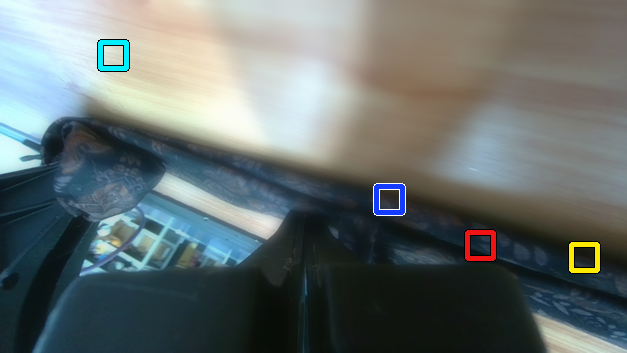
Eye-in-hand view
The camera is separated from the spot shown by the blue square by 9.6 cm.
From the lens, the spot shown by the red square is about 8.3 cm away.
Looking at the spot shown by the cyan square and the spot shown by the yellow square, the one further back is the spot shown by the cyan square.
